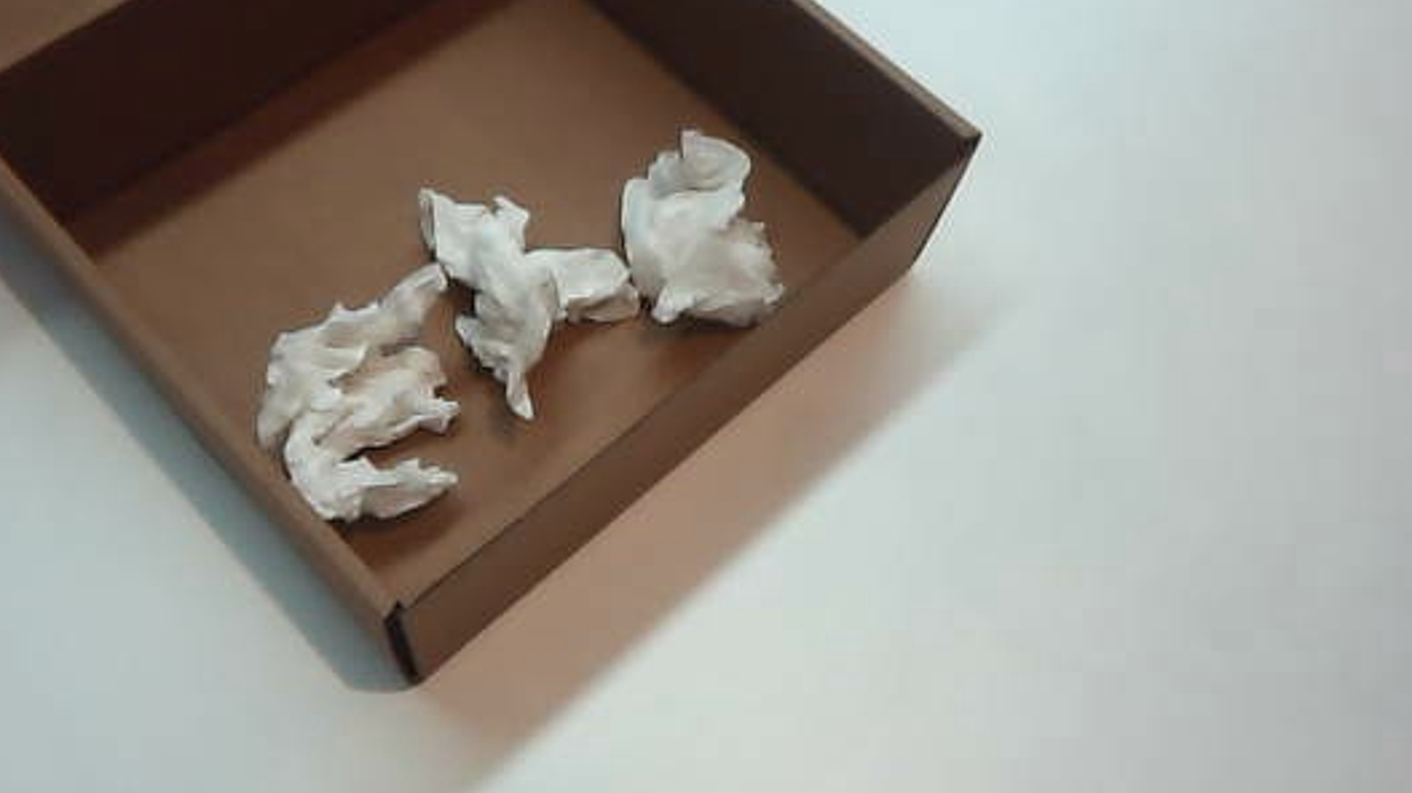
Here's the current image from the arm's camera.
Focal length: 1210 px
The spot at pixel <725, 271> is 2.6 cm above the table.
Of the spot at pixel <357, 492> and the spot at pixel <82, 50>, the spot at pixel <82, 50> is higher.
